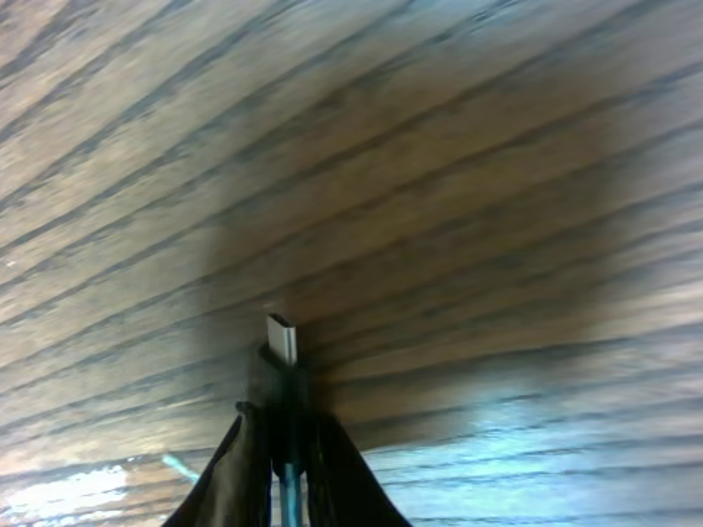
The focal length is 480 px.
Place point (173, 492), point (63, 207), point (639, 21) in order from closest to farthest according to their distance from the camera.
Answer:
1. point (639, 21)
2. point (63, 207)
3. point (173, 492)

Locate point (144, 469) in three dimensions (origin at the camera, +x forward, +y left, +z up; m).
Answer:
(0.108, 0.049, -0.049)

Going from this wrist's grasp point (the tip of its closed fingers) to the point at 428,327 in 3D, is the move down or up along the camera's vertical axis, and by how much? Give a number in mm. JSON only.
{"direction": "up", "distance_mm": 23}

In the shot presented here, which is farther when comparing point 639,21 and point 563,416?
point 563,416

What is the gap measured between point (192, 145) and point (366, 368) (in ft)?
0.170

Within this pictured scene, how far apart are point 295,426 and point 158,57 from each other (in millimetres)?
71

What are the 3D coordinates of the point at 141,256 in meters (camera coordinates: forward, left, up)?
(0.090, 0.041, 0.001)

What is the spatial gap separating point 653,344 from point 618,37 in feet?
0.158

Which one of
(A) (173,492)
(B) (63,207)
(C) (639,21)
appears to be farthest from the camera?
(A) (173,492)

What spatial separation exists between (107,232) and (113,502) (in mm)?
72

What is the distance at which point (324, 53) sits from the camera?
7.4 centimetres

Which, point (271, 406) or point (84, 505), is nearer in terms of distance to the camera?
point (271, 406)

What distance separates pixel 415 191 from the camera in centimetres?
7.9

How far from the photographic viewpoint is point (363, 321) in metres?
0.088

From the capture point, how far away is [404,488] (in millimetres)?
99

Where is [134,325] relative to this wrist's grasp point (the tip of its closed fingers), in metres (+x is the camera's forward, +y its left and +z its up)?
(0.001, 0.035, 0.021)

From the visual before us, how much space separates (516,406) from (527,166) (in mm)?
43

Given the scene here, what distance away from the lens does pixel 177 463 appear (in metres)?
0.106

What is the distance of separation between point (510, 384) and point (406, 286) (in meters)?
0.026

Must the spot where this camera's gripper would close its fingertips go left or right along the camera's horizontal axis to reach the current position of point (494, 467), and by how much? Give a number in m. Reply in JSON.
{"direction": "right", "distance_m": 0.037}

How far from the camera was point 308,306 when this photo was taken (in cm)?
8.9

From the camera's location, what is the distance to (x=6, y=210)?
9.0 cm

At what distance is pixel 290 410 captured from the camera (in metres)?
0.091

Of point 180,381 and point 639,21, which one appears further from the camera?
point 180,381

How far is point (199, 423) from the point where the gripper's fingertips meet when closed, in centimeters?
2.4

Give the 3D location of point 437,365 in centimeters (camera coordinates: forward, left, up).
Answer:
(8.9, -1.5, -1.9)

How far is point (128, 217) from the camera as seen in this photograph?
8.7cm
